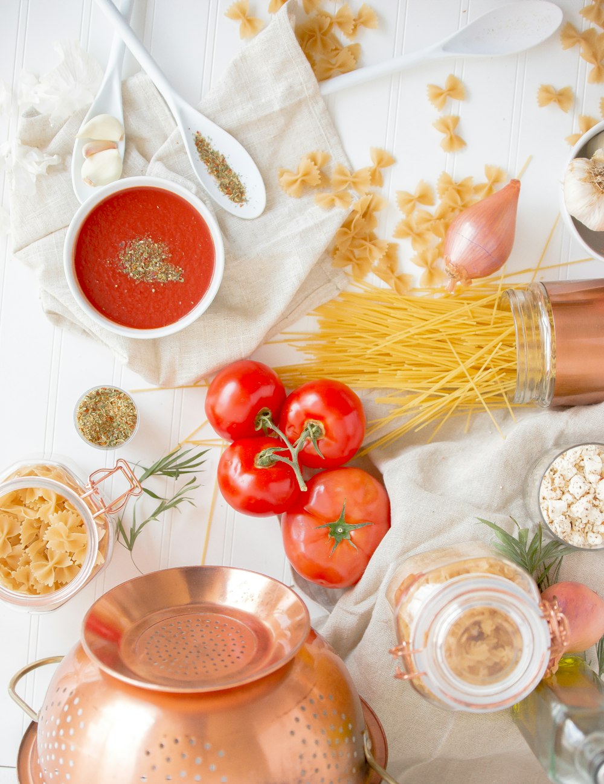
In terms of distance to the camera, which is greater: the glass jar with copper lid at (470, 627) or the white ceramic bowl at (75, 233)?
The white ceramic bowl

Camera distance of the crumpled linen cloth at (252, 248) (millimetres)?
748 millimetres

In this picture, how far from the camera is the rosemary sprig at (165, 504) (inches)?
29.6 inches

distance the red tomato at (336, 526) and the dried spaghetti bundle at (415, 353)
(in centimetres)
14.2 centimetres

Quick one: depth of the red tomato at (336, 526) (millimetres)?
700 millimetres

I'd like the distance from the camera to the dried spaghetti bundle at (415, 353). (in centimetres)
74.0 centimetres

